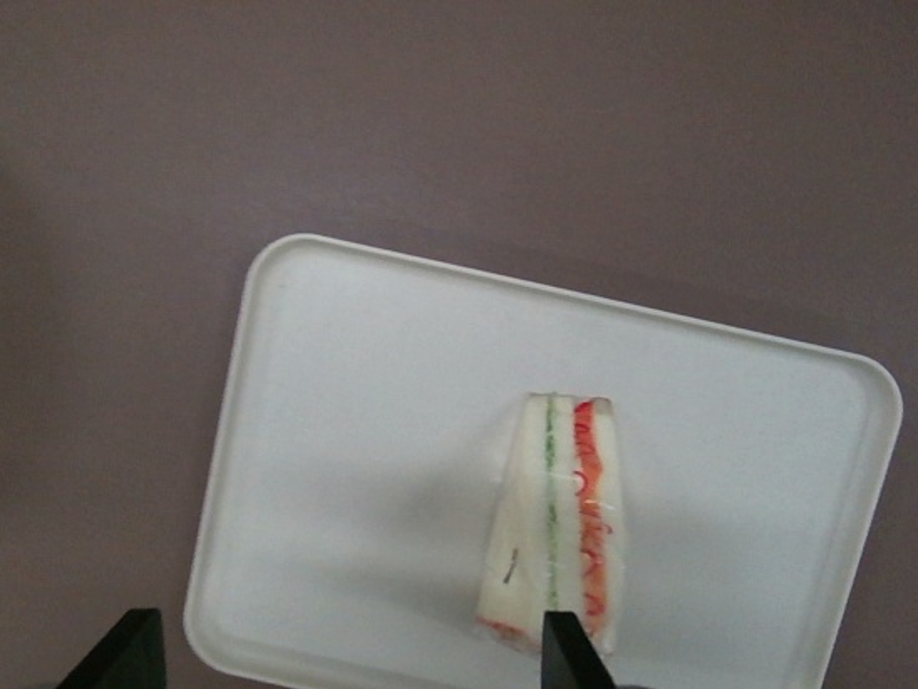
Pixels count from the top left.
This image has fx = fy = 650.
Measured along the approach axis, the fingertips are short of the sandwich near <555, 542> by 15.1 cm.
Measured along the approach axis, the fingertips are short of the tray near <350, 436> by 22.5 cm.
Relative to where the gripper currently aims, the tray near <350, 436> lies 1.9 cm to the left and 0.0 cm up.
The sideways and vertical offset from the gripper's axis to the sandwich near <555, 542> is 8.6 cm to the right and 3.8 cm down.
